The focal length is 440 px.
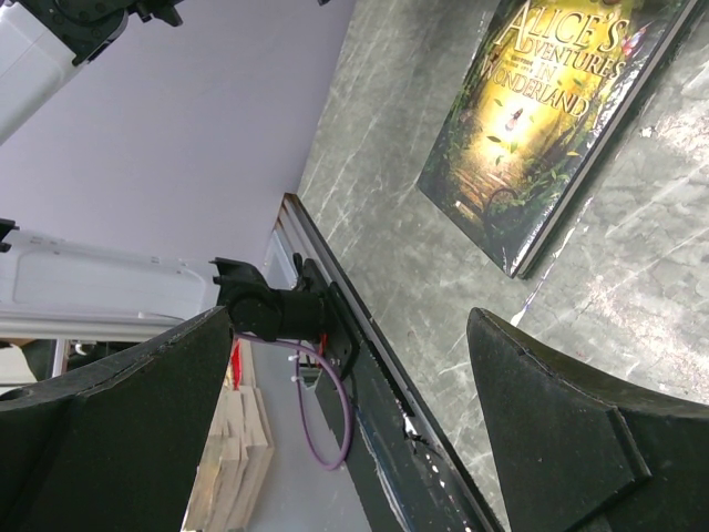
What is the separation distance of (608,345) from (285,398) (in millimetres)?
513

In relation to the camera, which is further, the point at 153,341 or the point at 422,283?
the point at 422,283

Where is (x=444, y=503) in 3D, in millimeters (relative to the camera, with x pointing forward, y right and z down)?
(339, 64, 188)

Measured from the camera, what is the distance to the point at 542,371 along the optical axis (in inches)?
3.49

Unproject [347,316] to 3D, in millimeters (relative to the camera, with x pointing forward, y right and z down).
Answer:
(512, -19, 62)

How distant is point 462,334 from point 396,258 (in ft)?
0.41

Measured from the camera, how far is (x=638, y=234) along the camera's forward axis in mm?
236

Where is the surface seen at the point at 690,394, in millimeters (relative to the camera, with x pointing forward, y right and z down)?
(205, 156, 62)

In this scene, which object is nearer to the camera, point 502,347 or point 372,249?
point 502,347

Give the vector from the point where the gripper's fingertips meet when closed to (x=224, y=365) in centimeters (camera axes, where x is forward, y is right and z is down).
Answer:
(-0.9, -4.0, 1.4)

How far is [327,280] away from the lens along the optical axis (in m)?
0.58

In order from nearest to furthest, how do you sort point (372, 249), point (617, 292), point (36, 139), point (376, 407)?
point (617, 292) < point (376, 407) < point (372, 249) < point (36, 139)

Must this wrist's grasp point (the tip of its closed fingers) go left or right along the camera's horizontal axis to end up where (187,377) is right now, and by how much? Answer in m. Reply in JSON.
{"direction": "left", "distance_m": 0.040}

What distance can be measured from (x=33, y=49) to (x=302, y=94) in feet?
1.35

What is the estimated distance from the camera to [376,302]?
47.1cm

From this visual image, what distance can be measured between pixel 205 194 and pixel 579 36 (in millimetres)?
613

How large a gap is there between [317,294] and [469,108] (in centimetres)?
30.6

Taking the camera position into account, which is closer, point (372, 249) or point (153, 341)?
point (153, 341)

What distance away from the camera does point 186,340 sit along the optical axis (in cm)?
11.2

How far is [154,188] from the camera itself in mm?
695

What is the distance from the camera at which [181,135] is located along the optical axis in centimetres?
66.6

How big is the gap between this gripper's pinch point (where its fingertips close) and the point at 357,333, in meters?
0.34

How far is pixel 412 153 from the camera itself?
0.44m

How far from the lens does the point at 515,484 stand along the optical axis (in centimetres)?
10.1

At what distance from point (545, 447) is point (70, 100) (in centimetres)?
72.1

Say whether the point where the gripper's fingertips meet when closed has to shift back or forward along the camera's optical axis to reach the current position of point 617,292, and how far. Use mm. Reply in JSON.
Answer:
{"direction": "forward", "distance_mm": 93}

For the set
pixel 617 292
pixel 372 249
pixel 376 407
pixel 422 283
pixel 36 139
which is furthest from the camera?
pixel 36 139
